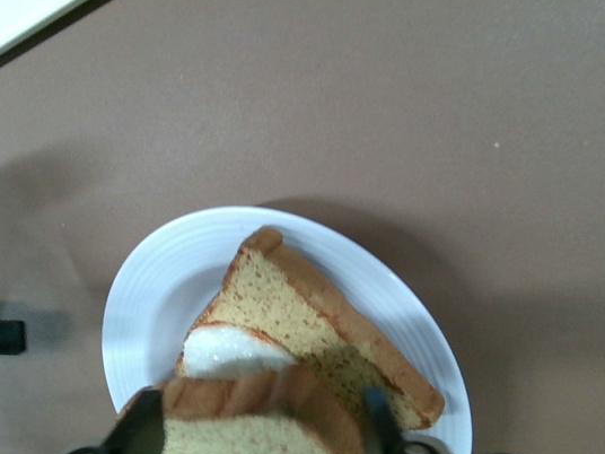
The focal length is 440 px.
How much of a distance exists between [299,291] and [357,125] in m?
0.087

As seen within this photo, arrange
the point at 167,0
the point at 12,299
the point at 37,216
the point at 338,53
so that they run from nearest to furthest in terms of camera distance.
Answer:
the point at 338,53
the point at 167,0
the point at 37,216
the point at 12,299

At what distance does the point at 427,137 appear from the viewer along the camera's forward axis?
206 millimetres

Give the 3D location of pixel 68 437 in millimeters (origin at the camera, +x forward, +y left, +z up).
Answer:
(345, 193, -173)

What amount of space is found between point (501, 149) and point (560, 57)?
0.041 m

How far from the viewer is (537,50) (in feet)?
0.602

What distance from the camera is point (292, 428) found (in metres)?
0.166

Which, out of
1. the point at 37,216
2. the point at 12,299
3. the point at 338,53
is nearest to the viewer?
the point at 338,53

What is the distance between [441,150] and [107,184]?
0.670ft

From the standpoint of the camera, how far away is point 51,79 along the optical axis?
27.9 cm

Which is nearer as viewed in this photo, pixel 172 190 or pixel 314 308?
pixel 314 308

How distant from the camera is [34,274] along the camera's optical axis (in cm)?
32.2

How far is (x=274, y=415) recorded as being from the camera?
0.545 ft

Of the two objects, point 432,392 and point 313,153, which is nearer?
point 432,392

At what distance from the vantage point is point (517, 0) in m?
0.183

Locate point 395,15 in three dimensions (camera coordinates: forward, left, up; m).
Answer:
(0.200, -0.042, 0.095)

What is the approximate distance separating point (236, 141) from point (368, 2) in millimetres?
94

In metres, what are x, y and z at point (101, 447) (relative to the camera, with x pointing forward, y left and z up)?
(0.111, 0.053, -0.059)

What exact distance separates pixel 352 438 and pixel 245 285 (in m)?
0.081

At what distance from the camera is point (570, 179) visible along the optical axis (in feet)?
0.618

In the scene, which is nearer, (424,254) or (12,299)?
(424,254)

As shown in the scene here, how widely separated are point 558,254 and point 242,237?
145 mm

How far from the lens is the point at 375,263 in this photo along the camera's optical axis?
0.193 metres
